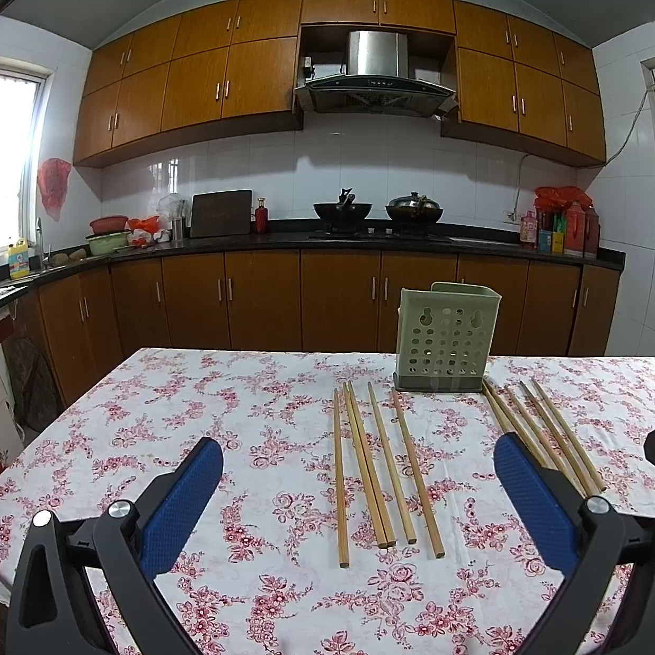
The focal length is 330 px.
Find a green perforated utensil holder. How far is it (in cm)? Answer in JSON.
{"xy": [442, 338], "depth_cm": 41.8}
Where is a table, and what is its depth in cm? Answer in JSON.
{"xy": [201, 403], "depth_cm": 39.1}
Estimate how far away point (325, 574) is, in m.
0.19
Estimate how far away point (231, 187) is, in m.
1.83
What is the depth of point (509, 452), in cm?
10.0
